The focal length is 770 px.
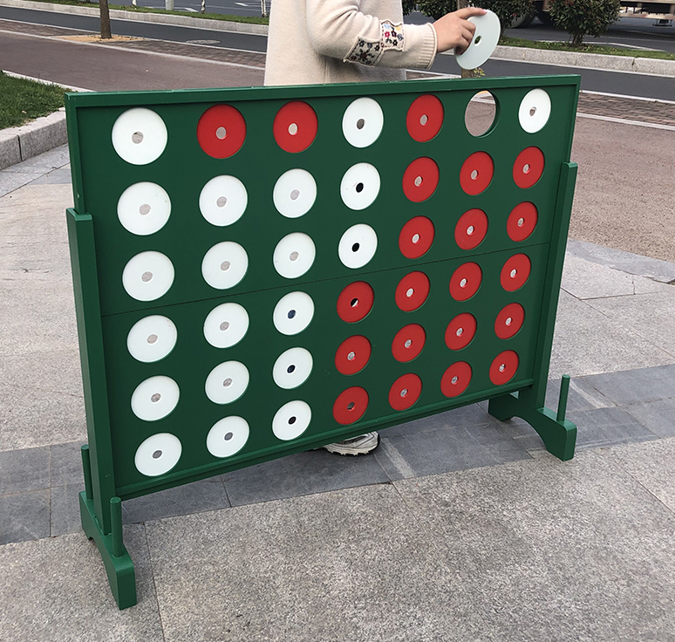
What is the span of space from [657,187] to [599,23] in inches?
444

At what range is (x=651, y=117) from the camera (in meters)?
10.6

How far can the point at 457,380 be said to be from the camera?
9.36ft

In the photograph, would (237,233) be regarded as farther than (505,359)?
No

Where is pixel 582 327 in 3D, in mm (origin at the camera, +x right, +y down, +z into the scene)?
(1307, 35, 4110)

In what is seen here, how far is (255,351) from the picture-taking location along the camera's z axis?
2341 millimetres

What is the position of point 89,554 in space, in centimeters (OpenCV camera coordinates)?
(-75, 71, 234)

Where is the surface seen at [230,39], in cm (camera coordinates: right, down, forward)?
(-267, -703, 1921)

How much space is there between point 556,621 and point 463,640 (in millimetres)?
286

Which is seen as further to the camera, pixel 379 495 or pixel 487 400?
pixel 487 400

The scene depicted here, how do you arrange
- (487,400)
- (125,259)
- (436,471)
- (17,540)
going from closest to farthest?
(125,259) < (17,540) < (436,471) < (487,400)

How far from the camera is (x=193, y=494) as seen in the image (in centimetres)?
264

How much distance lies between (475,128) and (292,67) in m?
7.15

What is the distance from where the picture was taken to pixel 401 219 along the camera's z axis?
8.09ft

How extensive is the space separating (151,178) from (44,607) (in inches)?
47.8

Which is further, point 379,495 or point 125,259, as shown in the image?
point 379,495

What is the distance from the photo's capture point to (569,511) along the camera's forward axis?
2632mm

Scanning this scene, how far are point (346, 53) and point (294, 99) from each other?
0.33 metres

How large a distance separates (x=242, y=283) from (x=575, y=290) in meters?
2.96

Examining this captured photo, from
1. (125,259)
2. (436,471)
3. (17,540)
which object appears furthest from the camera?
(436,471)

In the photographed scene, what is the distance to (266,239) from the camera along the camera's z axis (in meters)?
2.21

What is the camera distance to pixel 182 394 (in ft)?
7.39

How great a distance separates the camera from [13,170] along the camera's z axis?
6829 millimetres
